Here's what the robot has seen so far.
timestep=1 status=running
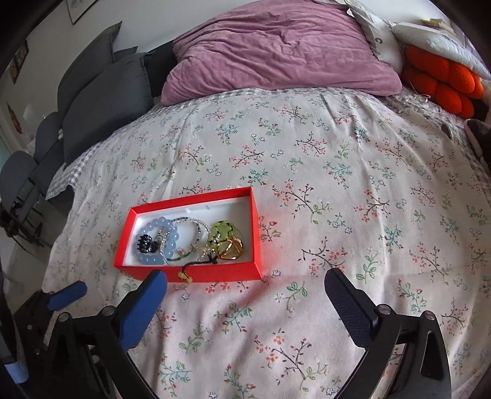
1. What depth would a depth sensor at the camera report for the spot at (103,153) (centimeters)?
48.3
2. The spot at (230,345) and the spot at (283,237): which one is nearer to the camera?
spot at (230,345)
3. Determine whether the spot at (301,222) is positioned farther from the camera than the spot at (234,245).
Yes
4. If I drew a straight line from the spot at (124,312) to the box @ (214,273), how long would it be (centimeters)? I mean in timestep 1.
12.8
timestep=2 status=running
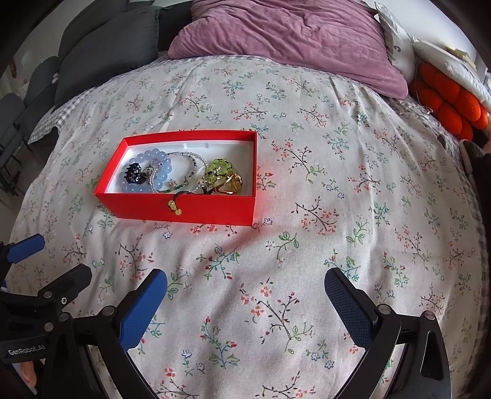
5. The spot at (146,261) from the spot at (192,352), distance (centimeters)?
10.5
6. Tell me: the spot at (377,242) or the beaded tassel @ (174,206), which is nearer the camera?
beaded tassel @ (174,206)
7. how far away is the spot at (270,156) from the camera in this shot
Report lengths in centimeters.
24.7
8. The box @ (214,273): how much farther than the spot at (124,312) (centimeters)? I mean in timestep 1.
12.5
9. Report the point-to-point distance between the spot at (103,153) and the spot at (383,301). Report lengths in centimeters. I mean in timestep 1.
78.0
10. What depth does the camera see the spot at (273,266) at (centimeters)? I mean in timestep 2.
17.7
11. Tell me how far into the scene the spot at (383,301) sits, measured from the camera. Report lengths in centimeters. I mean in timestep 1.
15.1
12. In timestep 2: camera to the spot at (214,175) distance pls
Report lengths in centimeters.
17.0
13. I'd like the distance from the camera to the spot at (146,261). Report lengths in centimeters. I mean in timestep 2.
17.9
